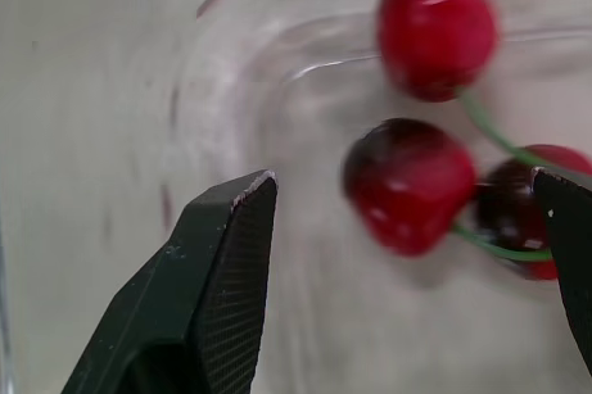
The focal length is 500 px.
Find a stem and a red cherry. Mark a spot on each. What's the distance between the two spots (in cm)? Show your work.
Stem: at (516, 256), depth ≈ 11.0 cm
Red cherry: at (435, 18), depth ≈ 11.2 cm
Offset across the image ≈ 5.5 cm
Depth offset = 11.2 − 11.0 = 0.2 cm
Total distance = √(offset across the image² + depth offset²) = √(5.5² + 0.2²) = 5.5 cm
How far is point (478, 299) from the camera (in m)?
0.124
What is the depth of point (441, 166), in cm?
10.8
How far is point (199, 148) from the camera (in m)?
0.135
